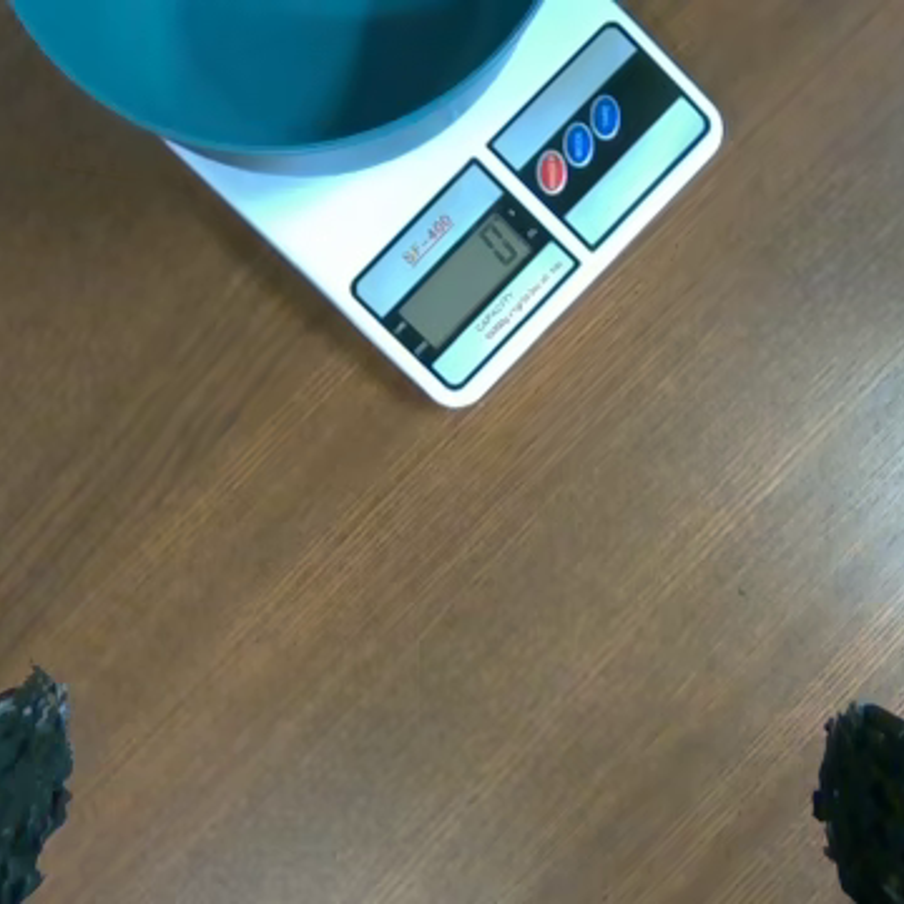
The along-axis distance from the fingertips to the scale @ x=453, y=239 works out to 23.3 centimetres.
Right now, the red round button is 25.1 centimetres from the gripper tips.
